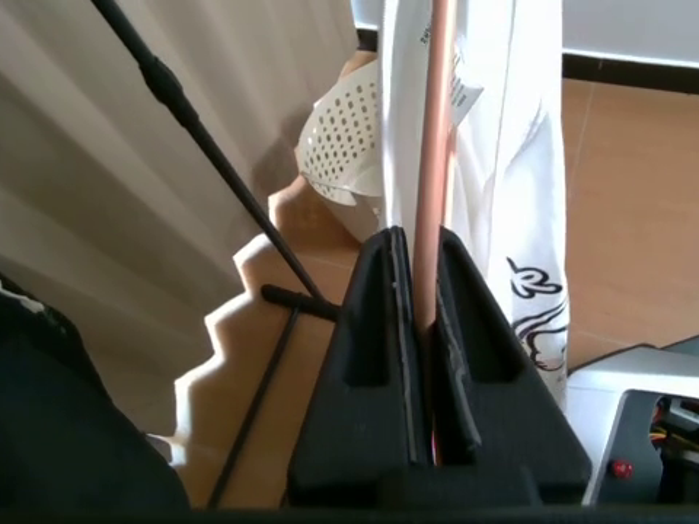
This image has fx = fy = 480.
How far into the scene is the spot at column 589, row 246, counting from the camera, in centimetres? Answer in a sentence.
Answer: Measured from the camera, the spot at column 589, row 246 is 117.8 cm away.
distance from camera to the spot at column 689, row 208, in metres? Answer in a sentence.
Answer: The spot at column 689, row 208 sits 1.156 m from the camera.
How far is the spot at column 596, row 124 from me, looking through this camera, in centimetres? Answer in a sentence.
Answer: The estimated depth of the spot at column 596, row 124 from the camera is 133.3 cm.
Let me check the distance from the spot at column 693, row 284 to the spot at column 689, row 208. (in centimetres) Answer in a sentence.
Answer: The direct distance between the spot at column 693, row 284 and the spot at column 689, row 208 works out to 21.4 cm.
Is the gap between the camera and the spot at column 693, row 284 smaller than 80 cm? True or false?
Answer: false
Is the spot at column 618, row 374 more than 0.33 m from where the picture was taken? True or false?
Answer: true
